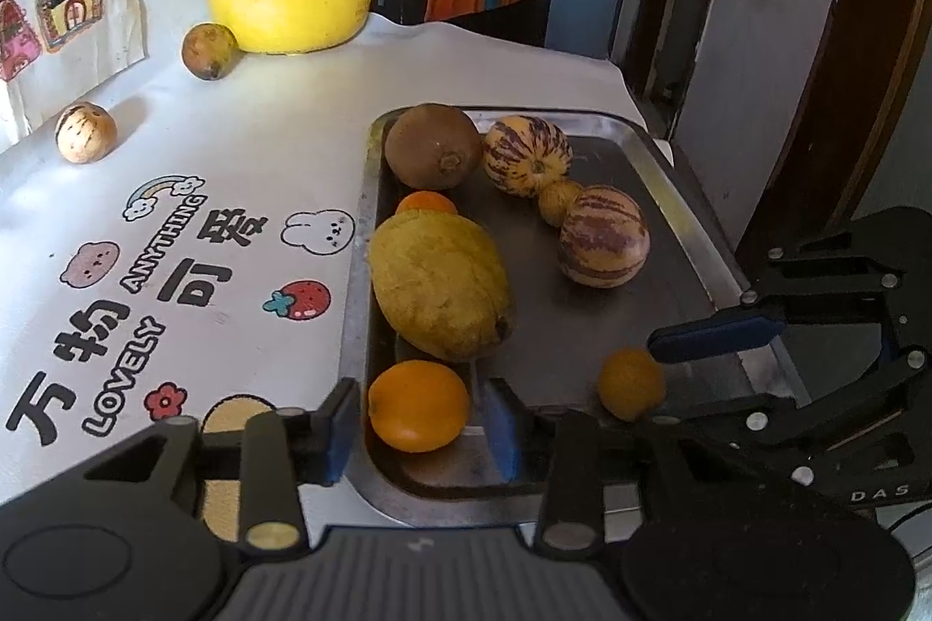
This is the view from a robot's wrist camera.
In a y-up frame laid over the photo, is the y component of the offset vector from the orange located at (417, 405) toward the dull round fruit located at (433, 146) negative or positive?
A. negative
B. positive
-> B
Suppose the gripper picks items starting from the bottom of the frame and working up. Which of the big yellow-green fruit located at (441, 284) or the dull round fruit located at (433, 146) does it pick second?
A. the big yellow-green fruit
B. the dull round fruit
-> B
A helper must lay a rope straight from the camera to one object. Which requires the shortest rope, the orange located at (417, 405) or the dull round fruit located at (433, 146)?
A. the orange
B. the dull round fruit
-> A
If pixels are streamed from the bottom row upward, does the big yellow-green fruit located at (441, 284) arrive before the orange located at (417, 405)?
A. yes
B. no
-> B
